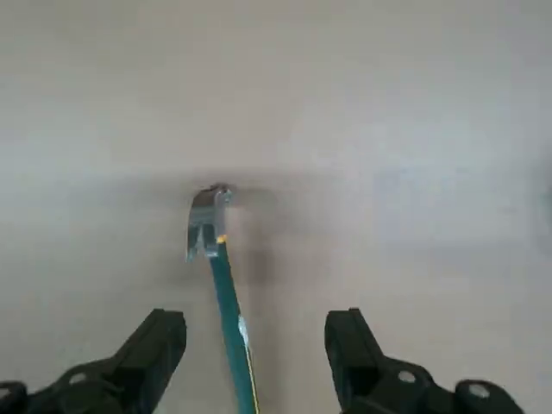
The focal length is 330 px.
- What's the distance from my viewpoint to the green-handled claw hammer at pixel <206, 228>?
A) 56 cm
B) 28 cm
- B) 28 cm
